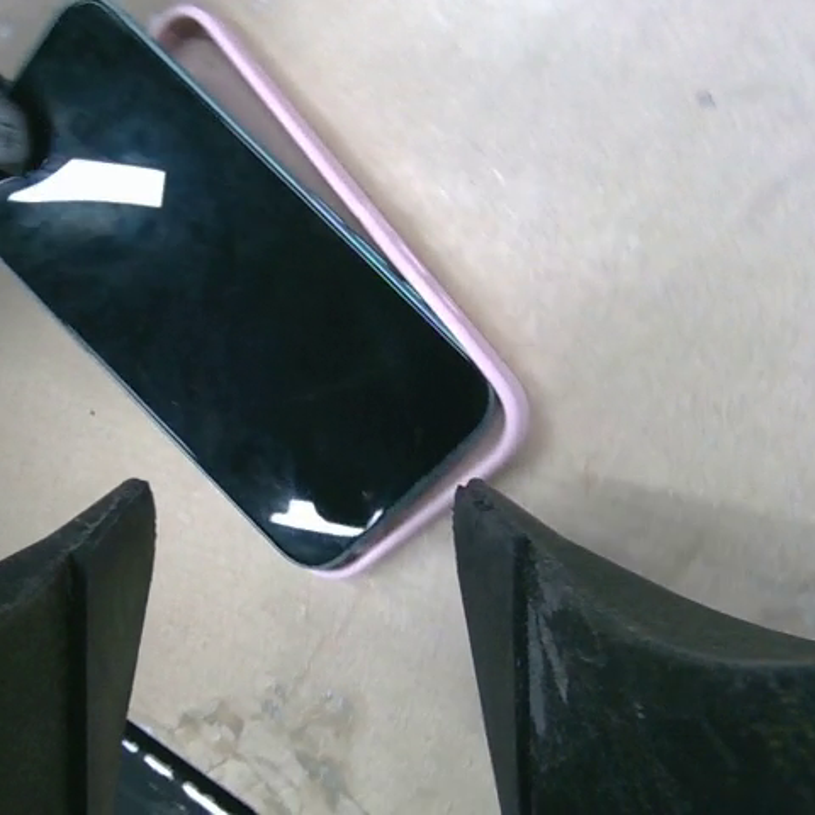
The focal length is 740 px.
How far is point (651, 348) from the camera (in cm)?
15.6
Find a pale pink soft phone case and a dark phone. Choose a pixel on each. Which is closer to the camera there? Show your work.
Pale pink soft phone case: pixel (196, 38), depth ≈ 20.8 cm
Dark phone: pixel (247, 314), depth ≈ 18.4 cm
Compare the depths: 18.4 < 20.8
Closer: dark phone
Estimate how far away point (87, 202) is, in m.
0.189
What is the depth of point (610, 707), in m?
0.073
